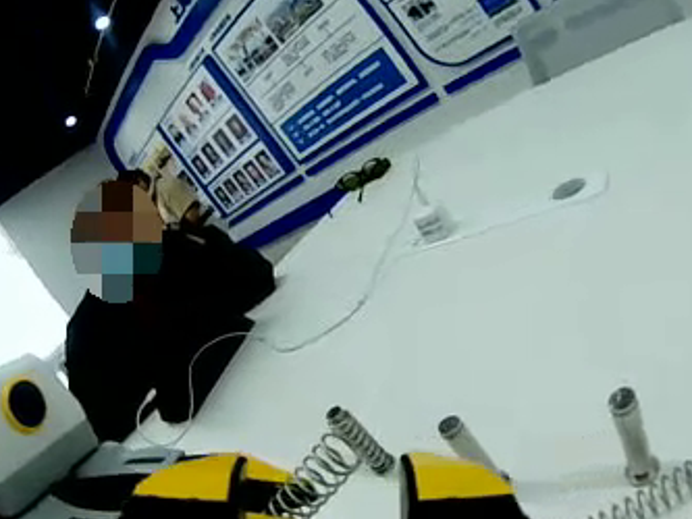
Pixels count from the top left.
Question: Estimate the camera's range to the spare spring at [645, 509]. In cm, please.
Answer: 13.1 cm

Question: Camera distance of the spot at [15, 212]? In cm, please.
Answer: 368.2 cm

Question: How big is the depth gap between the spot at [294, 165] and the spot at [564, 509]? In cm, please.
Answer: 294.6 cm

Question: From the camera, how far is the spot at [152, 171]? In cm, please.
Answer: 412.2 cm

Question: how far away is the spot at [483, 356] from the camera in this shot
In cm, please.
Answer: 30.0 cm

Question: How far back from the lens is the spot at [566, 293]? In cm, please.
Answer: 29.2 cm

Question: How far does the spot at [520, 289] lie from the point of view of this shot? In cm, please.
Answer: 33.6 cm

